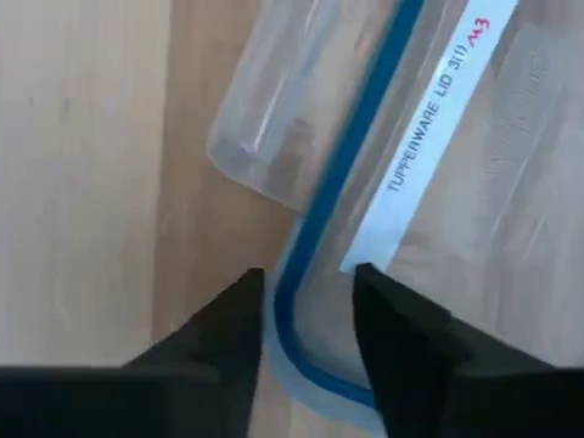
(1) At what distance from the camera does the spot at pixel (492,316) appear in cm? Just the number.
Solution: 11.4
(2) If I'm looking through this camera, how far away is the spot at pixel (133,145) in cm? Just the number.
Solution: 9.8
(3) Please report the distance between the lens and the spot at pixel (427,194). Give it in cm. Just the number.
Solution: 10.9
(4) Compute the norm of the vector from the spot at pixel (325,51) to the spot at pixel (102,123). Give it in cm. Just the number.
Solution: 5.9
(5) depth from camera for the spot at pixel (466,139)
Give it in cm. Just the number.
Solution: 10.8
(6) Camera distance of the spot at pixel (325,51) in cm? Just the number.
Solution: 9.9
